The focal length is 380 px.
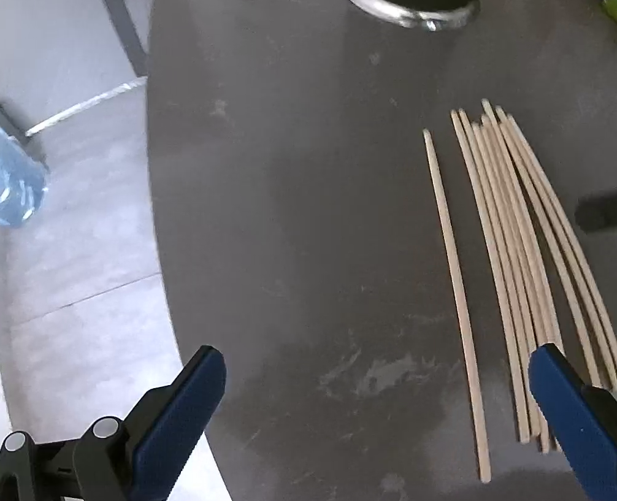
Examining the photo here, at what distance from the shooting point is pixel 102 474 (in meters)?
0.058

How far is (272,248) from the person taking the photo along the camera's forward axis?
190 mm

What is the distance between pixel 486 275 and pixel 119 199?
1288 mm

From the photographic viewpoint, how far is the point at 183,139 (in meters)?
0.213

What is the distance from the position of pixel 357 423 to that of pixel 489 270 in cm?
10.4

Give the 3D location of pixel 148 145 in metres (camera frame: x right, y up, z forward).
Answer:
(-0.101, 0.063, 0.213)

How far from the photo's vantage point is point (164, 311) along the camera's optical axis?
3.554 feet

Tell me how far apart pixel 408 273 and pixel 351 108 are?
10.5 centimetres

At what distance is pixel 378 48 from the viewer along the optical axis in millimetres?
233

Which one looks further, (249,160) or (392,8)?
(392,8)

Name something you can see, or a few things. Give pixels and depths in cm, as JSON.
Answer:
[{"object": "dark grey counter", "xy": [287, 214], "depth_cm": 19.6}]

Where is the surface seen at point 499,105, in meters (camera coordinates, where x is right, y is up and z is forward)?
(0.125, 0.099, 0.217)

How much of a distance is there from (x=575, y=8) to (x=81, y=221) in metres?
1.441

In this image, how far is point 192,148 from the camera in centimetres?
21.1

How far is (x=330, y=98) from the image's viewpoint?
21.9 centimetres

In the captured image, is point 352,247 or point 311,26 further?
point 311,26

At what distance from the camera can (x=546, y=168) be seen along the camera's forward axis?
0.661 ft

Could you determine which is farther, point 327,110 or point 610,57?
point 610,57
